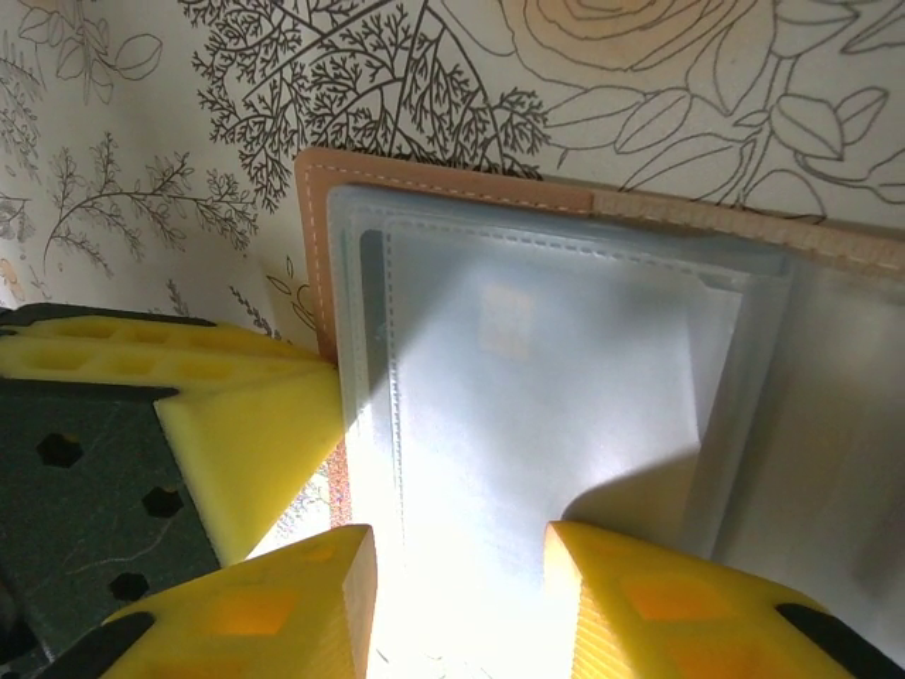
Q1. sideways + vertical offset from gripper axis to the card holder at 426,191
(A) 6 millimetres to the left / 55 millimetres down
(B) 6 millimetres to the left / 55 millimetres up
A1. B

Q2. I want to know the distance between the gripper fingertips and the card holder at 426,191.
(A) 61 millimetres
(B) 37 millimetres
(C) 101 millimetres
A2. A

